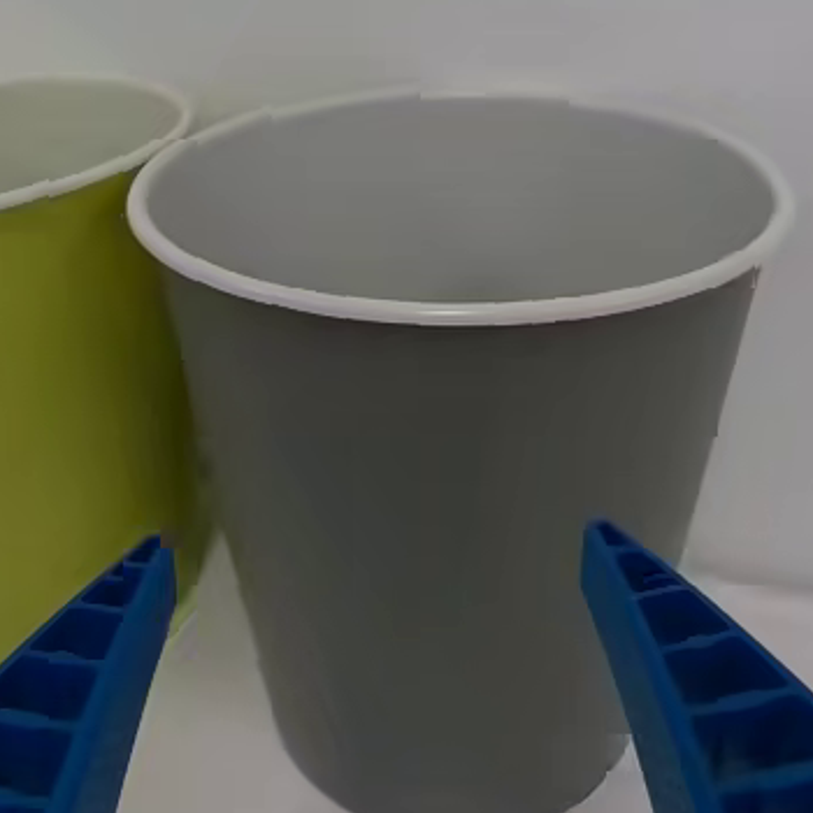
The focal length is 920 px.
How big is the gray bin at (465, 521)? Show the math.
Actual size ≈ 27.6 cm
Edge pixels: (288, 754), (495, 96)
Size in pixels = sqrt((495 - 288)^2 + (754 - 96)^2) = 690 px
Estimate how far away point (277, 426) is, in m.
0.245
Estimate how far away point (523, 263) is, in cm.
39.3
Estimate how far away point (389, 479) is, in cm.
24.1
